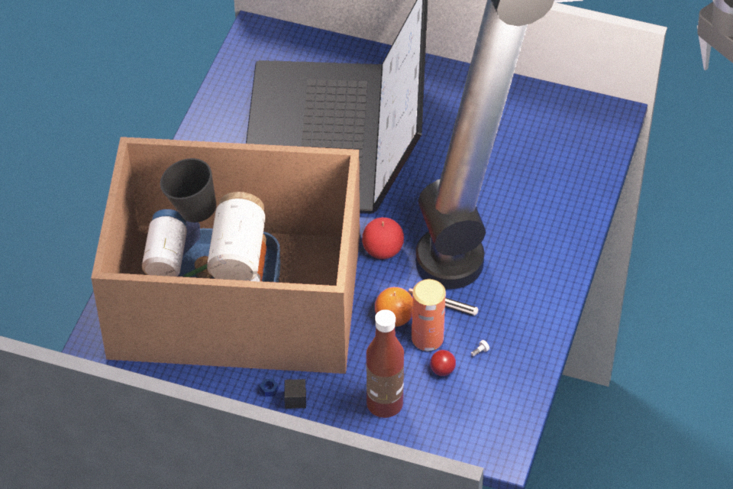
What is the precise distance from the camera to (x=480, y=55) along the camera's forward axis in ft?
9.810

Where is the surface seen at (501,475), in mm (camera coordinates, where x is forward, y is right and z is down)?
(3122, 214, 367)

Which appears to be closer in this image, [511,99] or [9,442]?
[9,442]

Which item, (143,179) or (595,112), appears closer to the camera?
(143,179)

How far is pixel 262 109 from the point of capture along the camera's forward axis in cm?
360.5

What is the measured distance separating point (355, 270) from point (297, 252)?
0.114 m

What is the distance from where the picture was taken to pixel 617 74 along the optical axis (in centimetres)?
359.3

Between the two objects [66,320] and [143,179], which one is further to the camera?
[66,320]

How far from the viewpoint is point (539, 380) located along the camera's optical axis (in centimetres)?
323.7

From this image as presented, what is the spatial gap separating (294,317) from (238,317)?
9.1 cm

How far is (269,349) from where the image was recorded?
3.210m

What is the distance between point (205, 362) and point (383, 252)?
1.191 feet

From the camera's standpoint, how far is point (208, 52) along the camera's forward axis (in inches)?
196.11

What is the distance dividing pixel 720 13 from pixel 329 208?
0.749m

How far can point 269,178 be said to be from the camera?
3.319 metres

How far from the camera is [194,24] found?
5.045 meters

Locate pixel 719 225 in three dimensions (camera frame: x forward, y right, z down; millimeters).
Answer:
(4617, 830, -46)
